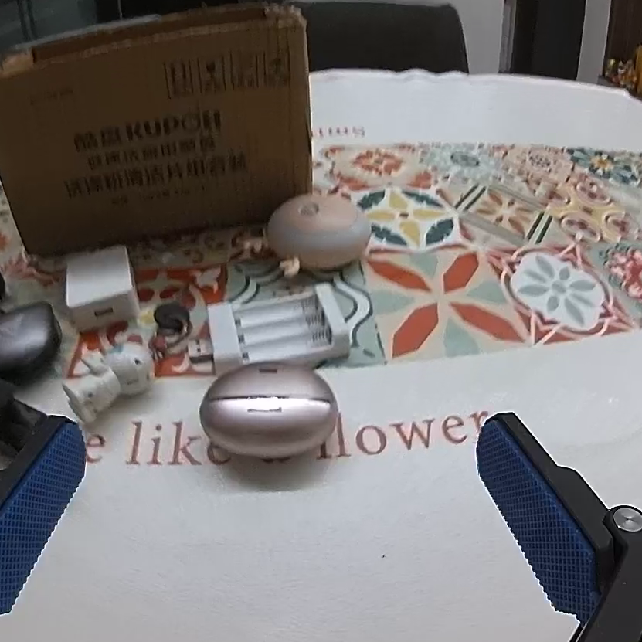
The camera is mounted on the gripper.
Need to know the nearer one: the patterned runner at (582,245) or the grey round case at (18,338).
Of the patterned runner at (582,245) and the grey round case at (18,338), the camera is closer to the grey round case.
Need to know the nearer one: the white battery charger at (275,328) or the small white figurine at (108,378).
Of the white battery charger at (275,328) and the small white figurine at (108,378), the camera is closer to the small white figurine.
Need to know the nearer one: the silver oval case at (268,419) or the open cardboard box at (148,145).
Of the silver oval case at (268,419) and the open cardboard box at (148,145), the camera is closer to the silver oval case.
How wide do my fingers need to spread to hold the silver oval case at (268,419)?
Width-wise, the silver oval case at (268,419) comes in at 4.4 cm.
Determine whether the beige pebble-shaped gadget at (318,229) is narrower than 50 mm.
No.
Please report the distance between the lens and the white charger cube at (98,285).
The white charger cube at (98,285) is at a depth of 28.5 cm.
